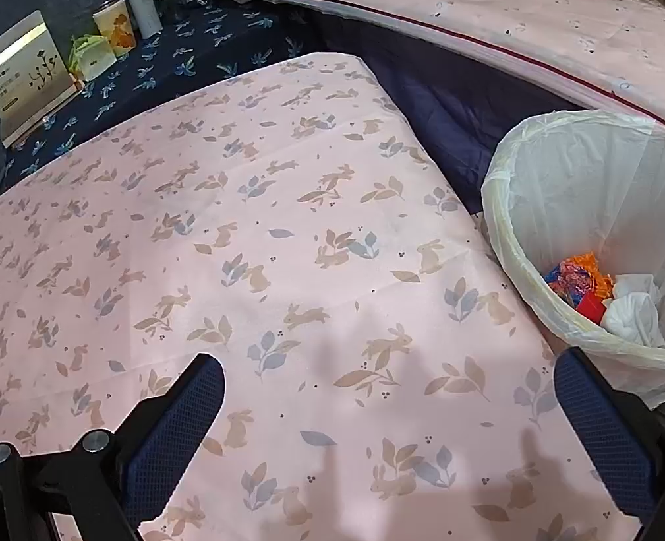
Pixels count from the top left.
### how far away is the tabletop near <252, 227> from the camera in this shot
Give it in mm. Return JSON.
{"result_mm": 321}

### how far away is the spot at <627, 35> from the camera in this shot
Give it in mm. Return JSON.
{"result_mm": 353}

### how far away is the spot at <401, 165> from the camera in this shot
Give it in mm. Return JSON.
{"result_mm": 320}

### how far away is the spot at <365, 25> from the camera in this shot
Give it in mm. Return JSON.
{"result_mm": 696}

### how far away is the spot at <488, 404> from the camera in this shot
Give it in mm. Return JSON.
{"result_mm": 205}

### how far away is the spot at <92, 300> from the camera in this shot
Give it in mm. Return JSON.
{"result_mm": 313}

